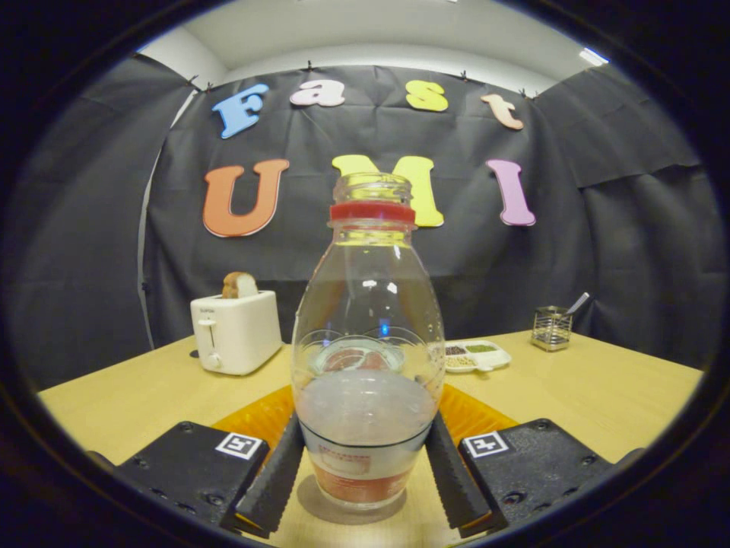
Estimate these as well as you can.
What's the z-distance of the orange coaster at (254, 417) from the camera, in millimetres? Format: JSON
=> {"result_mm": 85}
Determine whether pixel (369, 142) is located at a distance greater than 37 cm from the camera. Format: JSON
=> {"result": true}
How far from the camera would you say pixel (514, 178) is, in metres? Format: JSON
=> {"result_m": 0.749}
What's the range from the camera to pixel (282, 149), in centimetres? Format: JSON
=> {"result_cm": 73.0}
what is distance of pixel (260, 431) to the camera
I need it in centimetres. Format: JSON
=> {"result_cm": 7.6}
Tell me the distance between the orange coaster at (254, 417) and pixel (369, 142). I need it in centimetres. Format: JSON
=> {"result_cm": 89.1}
